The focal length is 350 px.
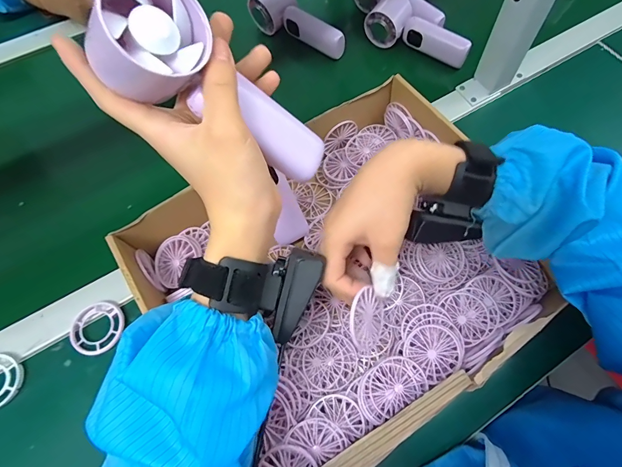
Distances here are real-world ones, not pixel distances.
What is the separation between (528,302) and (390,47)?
1.384 ft

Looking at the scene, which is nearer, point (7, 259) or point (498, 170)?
point (498, 170)

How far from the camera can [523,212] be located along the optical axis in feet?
0.803

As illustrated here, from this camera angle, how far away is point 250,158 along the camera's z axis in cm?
22.6

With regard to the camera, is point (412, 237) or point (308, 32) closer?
point (412, 237)

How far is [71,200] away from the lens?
119.5 cm

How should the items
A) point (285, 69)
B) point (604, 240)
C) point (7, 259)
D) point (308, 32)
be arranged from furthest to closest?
point (7, 259), point (285, 69), point (308, 32), point (604, 240)

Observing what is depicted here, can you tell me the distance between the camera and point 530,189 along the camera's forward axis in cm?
24.4

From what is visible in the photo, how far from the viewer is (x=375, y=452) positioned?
0.862 ft

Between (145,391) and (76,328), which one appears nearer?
(145,391)

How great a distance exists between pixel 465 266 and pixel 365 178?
17.7cm

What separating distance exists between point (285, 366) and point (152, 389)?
145mm

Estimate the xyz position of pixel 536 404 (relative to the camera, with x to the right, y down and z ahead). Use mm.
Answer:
(209, 158, 299)

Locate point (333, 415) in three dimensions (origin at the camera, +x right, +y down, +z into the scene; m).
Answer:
(0.022, 0.160, 0.306)

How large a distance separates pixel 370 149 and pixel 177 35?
0.873ft

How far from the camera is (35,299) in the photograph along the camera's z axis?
1058mm

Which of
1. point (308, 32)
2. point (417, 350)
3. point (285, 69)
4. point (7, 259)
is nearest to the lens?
point (417, 350)

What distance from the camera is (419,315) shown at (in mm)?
326

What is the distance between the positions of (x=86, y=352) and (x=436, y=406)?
1.147 feet

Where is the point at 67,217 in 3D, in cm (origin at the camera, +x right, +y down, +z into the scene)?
(-74.7, -5.0, 118.4)

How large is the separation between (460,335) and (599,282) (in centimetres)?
12.1

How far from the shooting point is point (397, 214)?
255 mm

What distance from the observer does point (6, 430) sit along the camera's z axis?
37.3 centimetres
